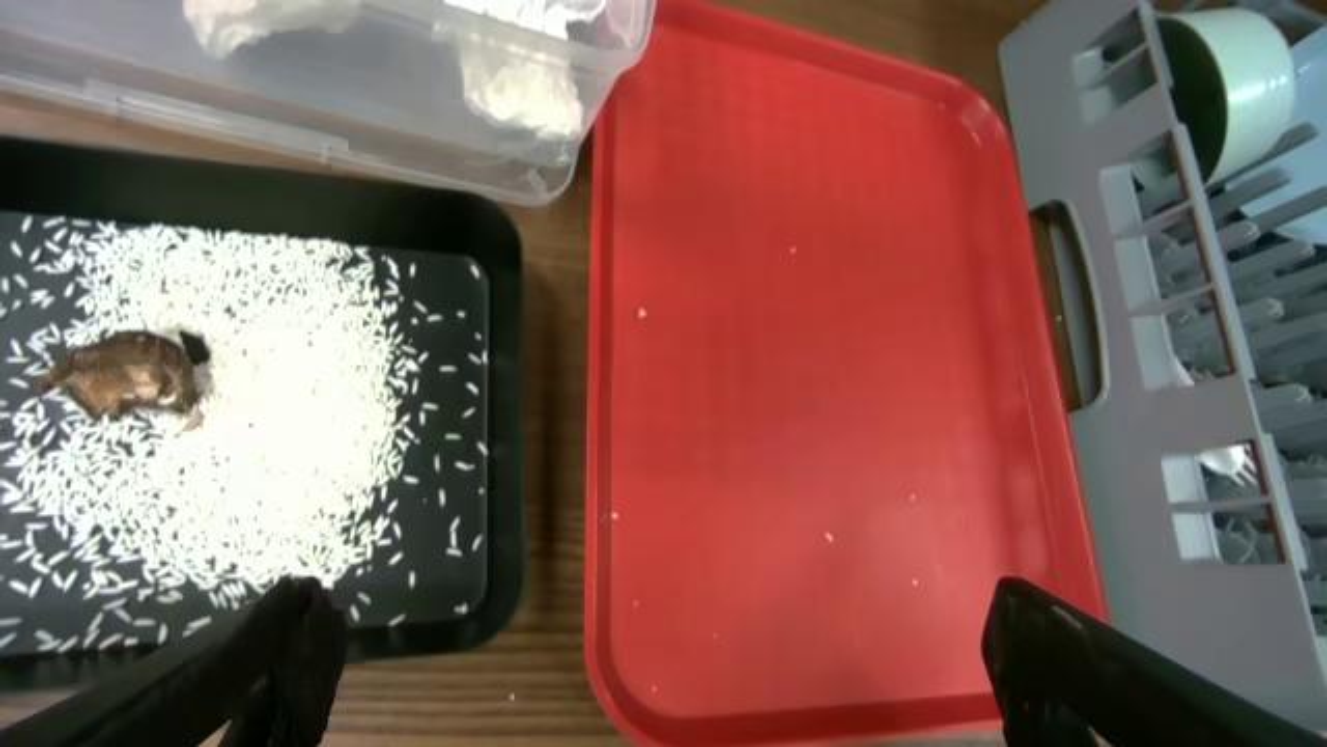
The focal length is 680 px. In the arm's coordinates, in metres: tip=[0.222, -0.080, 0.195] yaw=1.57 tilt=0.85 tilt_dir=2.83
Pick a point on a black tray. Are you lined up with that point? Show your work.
Black tray: at (98, 185)
Going straight down, the gripper lands at: (504, 611)
Error right in the image ≈ -0.170 m
Error up in the image ≈ 0.155 m
Image right, in the arm's axes = (cos(yaw), sin(yaw)) = (cos(1.57), sin(1.57)) = (0.001, 1.000)
Image up, in the arm's axes = (-sin(yaw), cos(yaw)) = (-1.000, 0.001)
Move = error right × image right + error up × image up = -0.170 × (0.001, 1.000) + 0.155 × (-1.000, 0.001) = (-0.155, -0.170) m
Goal = tip + move = (0.222, -0.080) + (-0.155, -0.170) = (0.067, -0.250) m
Distance to move = √((-0.155)² + (-0.170)²) = 0.230 m
Lined up (within 0.02 m)? 0.230 ≥ 0.02, so no
